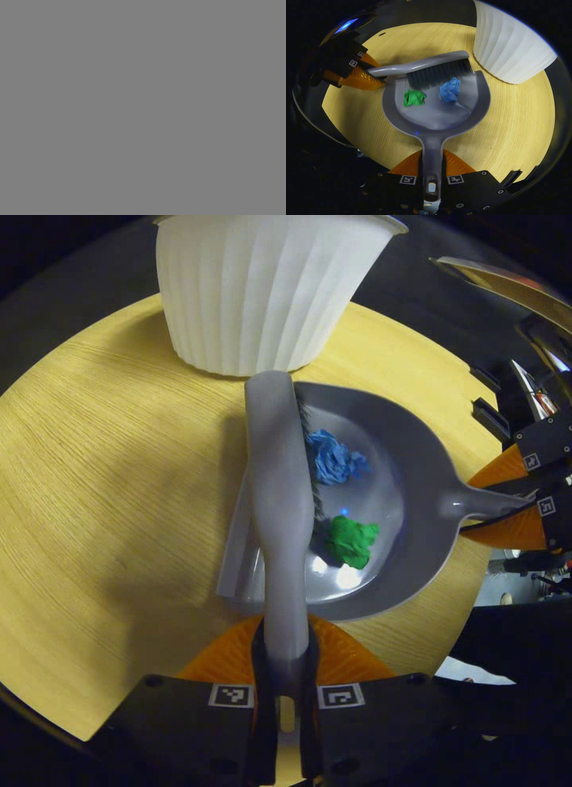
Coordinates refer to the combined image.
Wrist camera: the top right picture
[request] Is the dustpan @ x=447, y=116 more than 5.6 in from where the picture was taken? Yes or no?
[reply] yes
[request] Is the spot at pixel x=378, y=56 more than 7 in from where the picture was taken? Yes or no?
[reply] yes
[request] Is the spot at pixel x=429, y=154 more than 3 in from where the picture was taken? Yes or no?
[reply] yes
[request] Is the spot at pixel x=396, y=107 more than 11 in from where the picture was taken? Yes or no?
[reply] no
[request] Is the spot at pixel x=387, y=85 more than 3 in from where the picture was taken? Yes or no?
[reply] yes
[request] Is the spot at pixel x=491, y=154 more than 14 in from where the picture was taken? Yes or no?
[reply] no
